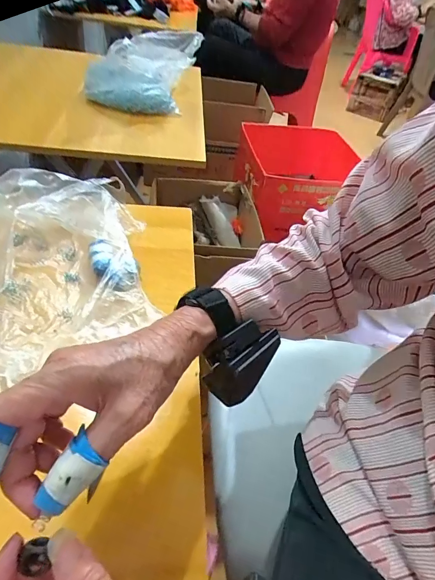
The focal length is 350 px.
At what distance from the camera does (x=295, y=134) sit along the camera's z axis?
1.235m

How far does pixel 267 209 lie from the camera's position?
3.485ft

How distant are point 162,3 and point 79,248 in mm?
1415

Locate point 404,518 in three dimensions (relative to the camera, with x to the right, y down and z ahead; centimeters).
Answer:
(13.6, 16.6, 25.4)

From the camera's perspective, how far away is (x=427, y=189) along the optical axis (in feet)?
0.680

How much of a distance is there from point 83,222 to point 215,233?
640 mm

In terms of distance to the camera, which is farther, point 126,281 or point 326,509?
point 126,281

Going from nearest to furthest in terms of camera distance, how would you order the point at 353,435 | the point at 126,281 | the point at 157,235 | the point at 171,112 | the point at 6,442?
the point at 6,442 < the point at 353,435 < the point at 126,281 < the point at 157,235 < the point at 171,112

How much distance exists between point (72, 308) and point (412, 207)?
348mm

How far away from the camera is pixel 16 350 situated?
0.344m

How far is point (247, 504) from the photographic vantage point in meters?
0.403

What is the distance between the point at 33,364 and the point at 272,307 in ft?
0.775

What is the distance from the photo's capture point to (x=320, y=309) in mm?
321

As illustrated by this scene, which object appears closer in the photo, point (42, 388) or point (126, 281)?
point (42, 388)

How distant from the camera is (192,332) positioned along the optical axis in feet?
0.784

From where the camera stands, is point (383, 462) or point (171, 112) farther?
point (171, 112)

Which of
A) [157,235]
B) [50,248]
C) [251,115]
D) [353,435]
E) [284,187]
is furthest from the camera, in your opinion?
[251,115]

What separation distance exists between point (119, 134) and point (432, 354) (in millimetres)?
678

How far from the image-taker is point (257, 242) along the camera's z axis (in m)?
1.104

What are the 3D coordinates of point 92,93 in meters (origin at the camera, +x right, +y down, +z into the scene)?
(-0.267, -0.420, 0.749)

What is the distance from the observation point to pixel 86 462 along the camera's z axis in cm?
18.6

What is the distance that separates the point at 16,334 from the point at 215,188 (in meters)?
0.833

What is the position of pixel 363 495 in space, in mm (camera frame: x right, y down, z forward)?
(119, 167, 284)
